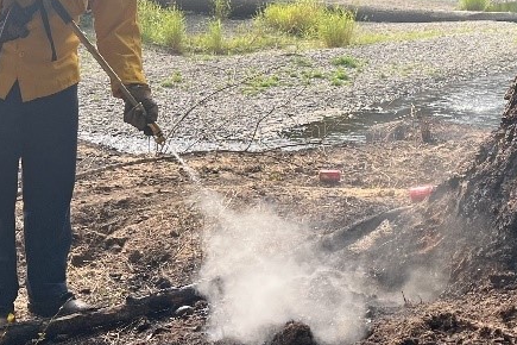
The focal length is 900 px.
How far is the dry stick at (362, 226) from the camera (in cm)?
374.4
